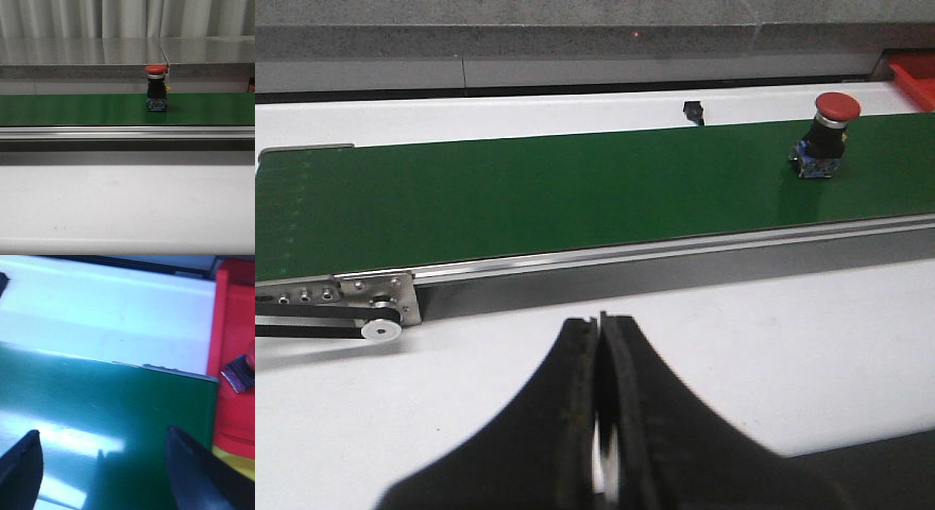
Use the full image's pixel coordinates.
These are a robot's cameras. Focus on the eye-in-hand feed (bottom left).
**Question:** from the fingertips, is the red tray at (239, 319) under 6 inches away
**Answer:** No.

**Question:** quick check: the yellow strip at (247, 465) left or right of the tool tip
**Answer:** right

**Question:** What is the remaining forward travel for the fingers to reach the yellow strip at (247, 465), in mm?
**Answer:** 141

